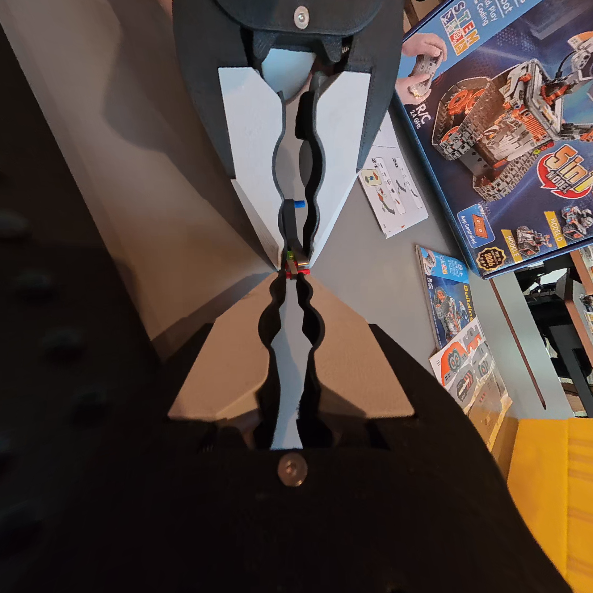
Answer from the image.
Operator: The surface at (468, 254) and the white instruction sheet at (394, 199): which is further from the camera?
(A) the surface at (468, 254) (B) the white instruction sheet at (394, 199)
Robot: (A) the surface at (468, 254)
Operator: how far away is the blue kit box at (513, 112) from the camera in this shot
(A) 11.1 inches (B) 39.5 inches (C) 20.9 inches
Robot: (A) 11.1 inches
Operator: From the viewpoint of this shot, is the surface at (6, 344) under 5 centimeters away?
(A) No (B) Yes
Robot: (A) No
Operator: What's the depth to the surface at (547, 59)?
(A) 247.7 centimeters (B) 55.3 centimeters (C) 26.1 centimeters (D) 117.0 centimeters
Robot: (C) 26.1 centimeters
